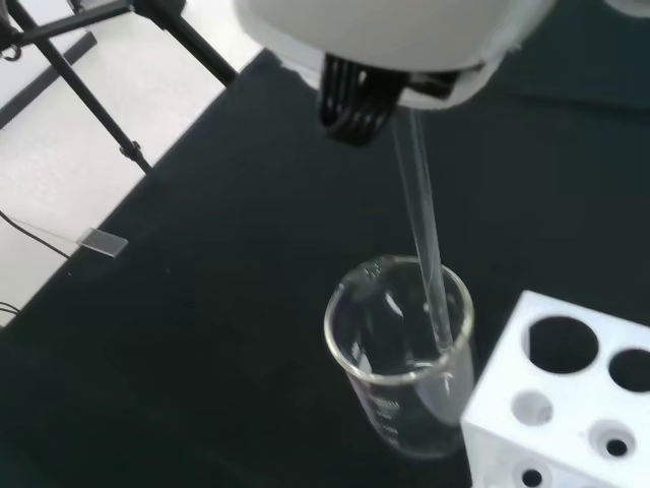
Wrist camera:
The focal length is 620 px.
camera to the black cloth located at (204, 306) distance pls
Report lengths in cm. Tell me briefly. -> Depth: 44.4 centimetres.
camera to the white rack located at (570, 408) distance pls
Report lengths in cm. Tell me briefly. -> Depth: 24.5 centimetres.
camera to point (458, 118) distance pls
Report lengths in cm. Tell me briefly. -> Depth: 50.5 centimetres.
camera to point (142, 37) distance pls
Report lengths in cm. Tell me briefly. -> Depth: 231.8 centimetres.
